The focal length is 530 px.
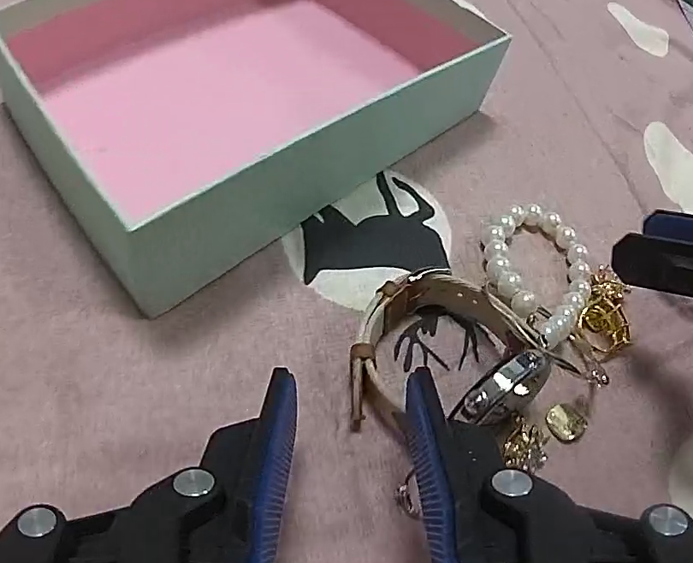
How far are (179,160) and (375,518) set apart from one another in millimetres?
155

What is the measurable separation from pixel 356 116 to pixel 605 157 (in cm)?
16.3

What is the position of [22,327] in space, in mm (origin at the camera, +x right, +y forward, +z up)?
(-104, 145, -16)

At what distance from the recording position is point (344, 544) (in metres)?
0.133

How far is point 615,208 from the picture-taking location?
234mm

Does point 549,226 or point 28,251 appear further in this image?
point 549,226

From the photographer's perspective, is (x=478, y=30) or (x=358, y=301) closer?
(x=358, y=301)

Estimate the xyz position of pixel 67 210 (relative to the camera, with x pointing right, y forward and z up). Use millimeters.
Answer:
(-105, 177, 25)

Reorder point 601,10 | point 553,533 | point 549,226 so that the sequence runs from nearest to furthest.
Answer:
point 553,533 < point 549,226 < point 601,10

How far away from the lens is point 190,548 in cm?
7.1

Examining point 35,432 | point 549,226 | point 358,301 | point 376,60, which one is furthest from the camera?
point 376,60

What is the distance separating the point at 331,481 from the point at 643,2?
53.1 centimetres

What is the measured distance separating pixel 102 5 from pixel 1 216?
0.388 feet

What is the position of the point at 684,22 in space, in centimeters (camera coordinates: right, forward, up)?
(36.6, 43.0, 27.2)

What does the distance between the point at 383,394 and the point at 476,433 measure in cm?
6.1

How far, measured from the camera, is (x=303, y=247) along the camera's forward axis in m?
0.195

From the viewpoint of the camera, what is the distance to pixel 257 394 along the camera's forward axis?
0.516 feet

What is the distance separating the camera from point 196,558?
0.069m

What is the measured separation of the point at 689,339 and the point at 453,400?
0.117 meters

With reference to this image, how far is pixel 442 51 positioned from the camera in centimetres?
25.6

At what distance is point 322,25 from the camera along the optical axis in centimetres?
28.2

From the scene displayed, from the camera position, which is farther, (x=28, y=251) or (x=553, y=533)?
(x=28, y=251)

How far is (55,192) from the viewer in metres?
0.179
